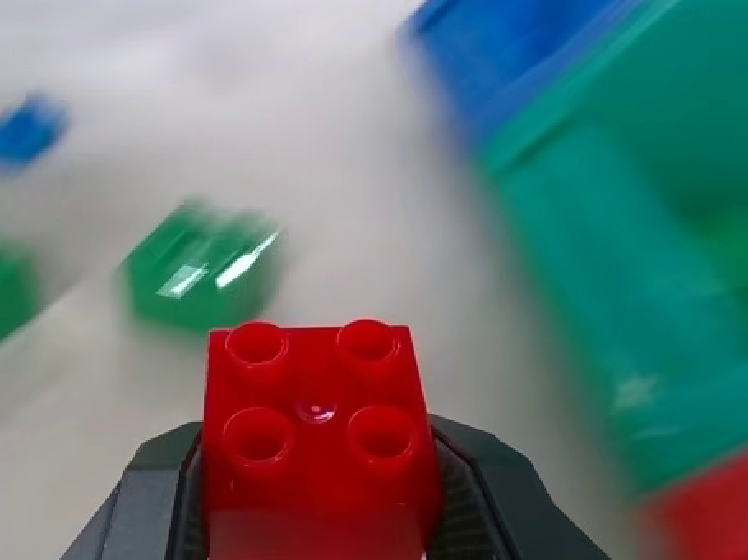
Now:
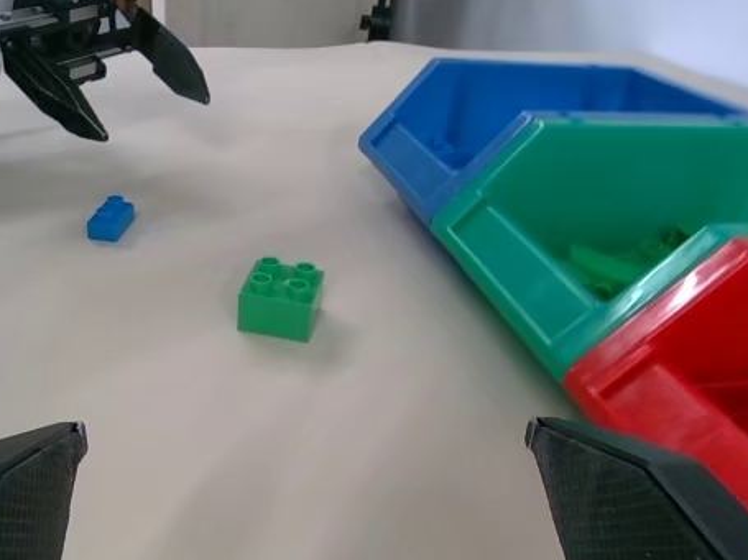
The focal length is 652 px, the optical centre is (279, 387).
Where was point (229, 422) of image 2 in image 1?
[53, 495]
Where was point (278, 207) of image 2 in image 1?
[279, 121]
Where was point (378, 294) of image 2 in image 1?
[383, 268]
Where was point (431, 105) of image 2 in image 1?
out of view
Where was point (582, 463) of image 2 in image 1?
on the gripper
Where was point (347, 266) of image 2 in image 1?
[349, 218]
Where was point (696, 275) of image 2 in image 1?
out of view
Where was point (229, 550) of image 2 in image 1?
out of view
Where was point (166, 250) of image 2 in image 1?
[94, 181]
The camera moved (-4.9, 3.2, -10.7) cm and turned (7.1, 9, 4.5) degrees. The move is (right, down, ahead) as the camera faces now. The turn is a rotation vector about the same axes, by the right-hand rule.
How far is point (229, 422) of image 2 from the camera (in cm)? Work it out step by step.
Same point in image 1: (53, 495)
Lens distortion: small
Without the rotation = (53, 495) rotated by (-7.1, -9, -4.5) degrees = (-65, 615)
Disparity in x = -65 - 229 = -294 px
Pixels from centre = -65 - 279 = -344 px
Depth = (focal length * move right - pixels from centre * move ahead) / disparity = (652 * (-4.9) - (-344) * (-10.7)) / (-294) = (-3194.8 - 3680.8) / (-294) = -6875.6 / (-294) = 23.4 cm
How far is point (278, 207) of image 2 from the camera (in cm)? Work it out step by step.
Same point in image 1: (279, 121)
Lens distortion: small
Without the rotation = (279, 121) rotated by (-7.1, -9, -4.5) degrees = (161, 213)
Disparity in x = 161 - 278 = -117 px
Pixels from centre = 161 - 279 = -118 px
Depth = (focal length * move right - pixels from centre * move ahead) / disparity = (652 * (-4.9) - (-118) * (-10.7)) / (-117) = (-3194.8 - 1262.6) / (-117) = -4457.4 / (-117) = 38.1 cm
